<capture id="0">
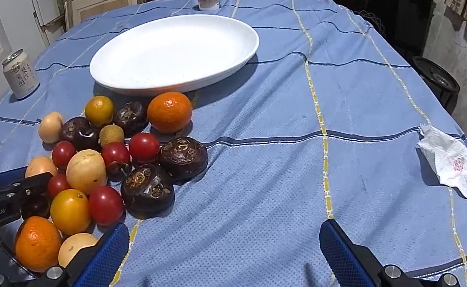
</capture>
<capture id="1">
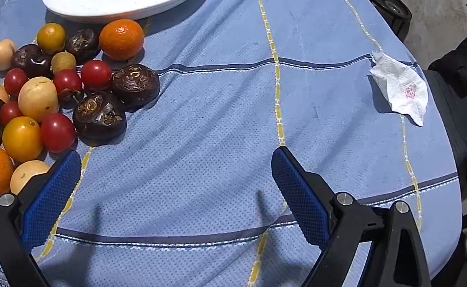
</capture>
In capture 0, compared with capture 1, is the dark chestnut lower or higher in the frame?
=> lower
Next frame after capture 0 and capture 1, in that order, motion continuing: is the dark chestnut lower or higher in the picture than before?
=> higher
